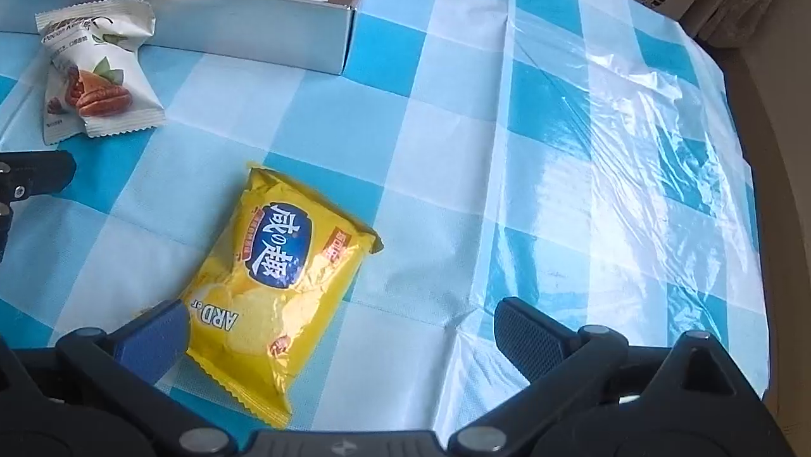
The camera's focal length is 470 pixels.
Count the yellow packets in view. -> There is one yellow packet.
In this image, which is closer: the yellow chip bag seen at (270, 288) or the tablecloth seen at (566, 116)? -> The yellow chip bag.
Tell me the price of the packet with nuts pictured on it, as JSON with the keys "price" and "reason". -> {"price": null, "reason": "The photo doesn't show what the packet cost, so I can't tell."}
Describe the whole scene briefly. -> A table is covered with a shiny blue and white checked cloth. A yellow snack packet lies on it near the gripper's jaws, with a white packet showing nuts and part of a pale box further back. Part of another dark object is visible at the left edge.
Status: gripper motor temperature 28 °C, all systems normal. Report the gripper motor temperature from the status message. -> 28 °C
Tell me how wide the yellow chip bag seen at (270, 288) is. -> 52 mm.
